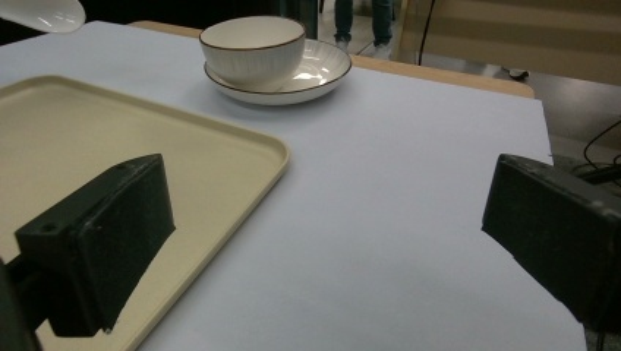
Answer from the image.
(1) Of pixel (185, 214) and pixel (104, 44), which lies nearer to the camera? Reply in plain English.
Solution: Pixel (185, 214) is closest.
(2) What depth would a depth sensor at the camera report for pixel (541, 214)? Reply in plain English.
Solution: About 7.5 centimeters from the camera.
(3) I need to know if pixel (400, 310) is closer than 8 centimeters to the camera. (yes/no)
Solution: No.
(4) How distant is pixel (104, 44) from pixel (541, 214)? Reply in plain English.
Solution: Just about 66.4 centimeters.
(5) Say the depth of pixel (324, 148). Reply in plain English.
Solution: Depth: 30.6 centimeters.
